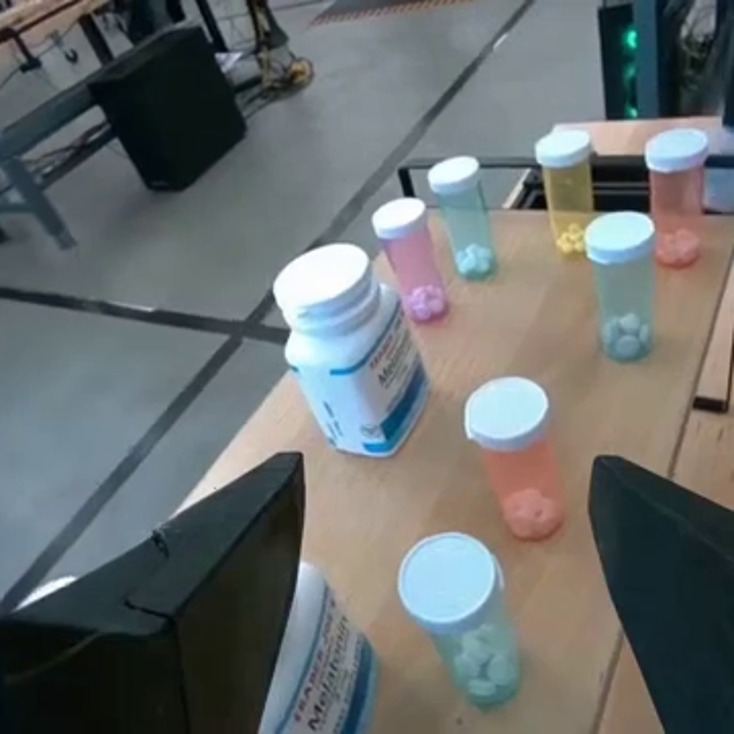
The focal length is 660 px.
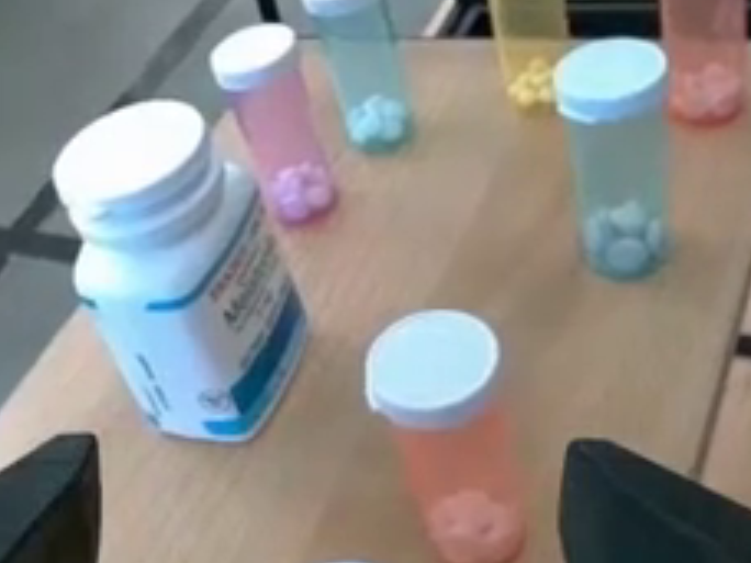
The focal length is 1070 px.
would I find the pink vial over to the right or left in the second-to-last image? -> right
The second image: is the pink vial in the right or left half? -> left
